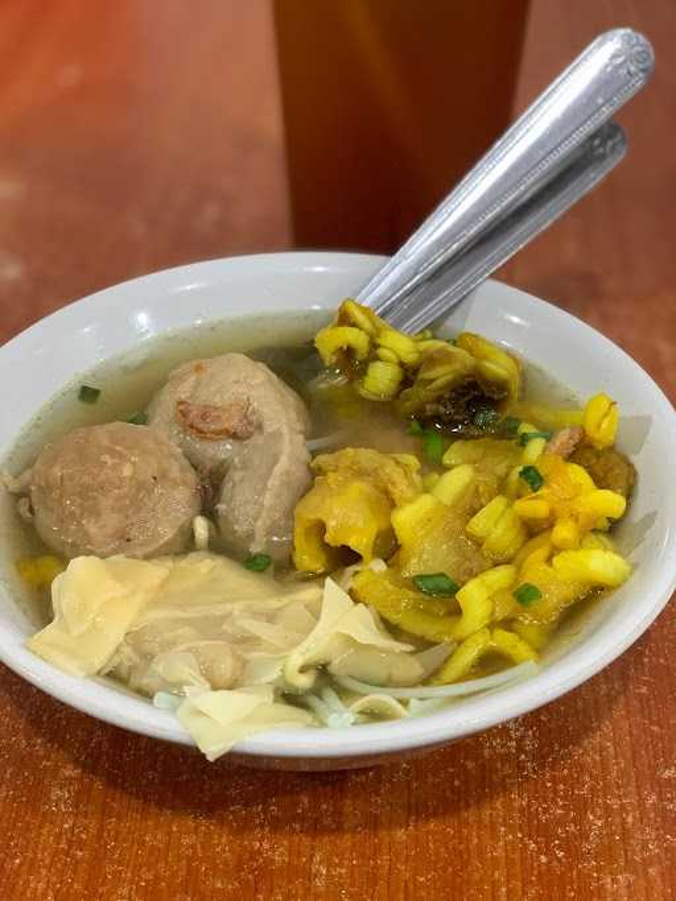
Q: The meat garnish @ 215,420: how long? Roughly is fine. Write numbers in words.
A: two centimetres
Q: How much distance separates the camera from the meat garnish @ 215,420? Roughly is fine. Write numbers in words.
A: thirty-five centimetres
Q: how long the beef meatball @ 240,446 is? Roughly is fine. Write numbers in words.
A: five centimetres
